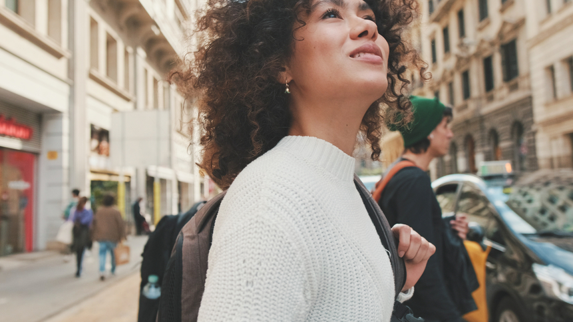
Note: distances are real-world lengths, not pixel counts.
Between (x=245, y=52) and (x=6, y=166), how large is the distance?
11497 millimetres

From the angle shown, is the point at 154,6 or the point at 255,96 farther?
the point at 154,6

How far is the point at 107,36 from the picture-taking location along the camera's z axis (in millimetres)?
16088

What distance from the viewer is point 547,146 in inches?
694

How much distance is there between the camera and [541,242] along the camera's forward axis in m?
3.50

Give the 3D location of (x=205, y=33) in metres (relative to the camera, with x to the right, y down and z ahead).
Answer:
(-0.27, -0.43, 1.50)

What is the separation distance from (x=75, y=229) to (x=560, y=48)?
56.0ft

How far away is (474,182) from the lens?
457 centimetres

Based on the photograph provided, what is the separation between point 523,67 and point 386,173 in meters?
20.1

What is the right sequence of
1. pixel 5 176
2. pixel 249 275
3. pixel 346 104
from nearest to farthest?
pixel 249 275 → pixel 346 104 → pixel 5 176

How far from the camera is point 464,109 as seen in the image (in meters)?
26.1

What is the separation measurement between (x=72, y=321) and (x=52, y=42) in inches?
324

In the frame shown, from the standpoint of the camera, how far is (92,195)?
1411 centimetres

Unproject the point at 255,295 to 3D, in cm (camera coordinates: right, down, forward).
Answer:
(-5, 21, 71)

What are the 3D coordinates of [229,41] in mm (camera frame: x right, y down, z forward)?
(-171, -357, 1328)

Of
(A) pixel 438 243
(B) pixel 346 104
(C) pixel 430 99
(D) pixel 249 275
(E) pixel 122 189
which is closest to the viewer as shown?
(D) pixel 249 275

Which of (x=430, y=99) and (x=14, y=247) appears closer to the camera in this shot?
(x=430, y=99)

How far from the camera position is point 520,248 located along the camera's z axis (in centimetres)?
358

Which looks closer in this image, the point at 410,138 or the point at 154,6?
the point at 410,138

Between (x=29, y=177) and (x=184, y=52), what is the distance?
12.0m

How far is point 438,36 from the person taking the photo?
30.1m

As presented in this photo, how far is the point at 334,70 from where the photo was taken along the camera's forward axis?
1.17 metres

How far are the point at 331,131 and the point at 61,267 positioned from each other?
1071 centimetres
